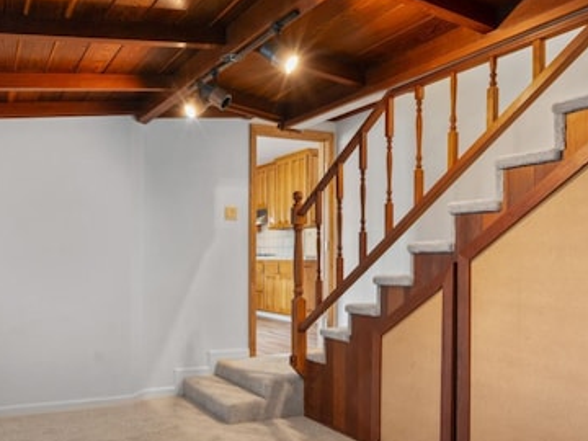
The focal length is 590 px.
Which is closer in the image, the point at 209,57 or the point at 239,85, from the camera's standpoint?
the point at 209,57

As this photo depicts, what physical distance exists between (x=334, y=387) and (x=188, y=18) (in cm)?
233

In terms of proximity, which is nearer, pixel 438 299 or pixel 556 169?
pixel 556 169

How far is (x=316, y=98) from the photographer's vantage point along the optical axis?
13.9 ft

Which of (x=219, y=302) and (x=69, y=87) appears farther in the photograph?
(x=219, y=302)

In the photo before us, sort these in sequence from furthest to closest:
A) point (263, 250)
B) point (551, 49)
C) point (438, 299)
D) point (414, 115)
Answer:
point (263, 250)
point (414, 115)
point (551, 49)
point (438, 299)

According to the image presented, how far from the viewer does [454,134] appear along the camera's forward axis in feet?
9.96

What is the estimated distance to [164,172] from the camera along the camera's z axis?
4.57 metres

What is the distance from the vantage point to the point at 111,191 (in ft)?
13.9

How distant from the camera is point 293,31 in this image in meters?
3.02

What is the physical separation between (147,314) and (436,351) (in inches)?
92.3

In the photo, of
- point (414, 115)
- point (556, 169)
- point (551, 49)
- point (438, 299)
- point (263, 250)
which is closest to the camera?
point (556, 169)

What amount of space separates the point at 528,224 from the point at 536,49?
30.5 inches

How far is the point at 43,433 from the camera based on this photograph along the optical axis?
3463 mm

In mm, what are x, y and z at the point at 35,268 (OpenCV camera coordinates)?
(-1843, 341, 3978)

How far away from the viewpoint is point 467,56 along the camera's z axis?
3.00 m

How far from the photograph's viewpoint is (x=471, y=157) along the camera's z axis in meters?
2.86

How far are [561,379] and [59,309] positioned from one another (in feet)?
10.4

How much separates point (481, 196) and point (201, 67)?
6.44ft

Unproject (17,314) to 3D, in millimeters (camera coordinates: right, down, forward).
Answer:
(-1949, 660, 3906)

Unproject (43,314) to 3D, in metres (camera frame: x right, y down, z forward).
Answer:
(-1.79, 0.67, 3.99)

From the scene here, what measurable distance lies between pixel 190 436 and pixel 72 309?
4.36ft

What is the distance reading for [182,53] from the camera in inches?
129
